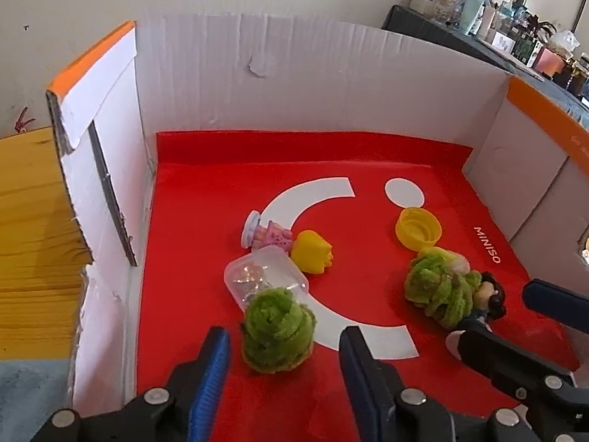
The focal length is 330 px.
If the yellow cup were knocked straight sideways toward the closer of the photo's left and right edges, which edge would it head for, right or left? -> Right.
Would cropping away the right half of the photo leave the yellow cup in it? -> No.
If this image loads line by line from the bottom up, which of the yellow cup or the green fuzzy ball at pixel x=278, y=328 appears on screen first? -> The green fuzzy ball.
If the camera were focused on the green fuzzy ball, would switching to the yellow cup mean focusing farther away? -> Yes.
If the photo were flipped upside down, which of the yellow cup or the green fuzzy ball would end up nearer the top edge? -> The green fuzzy ball.
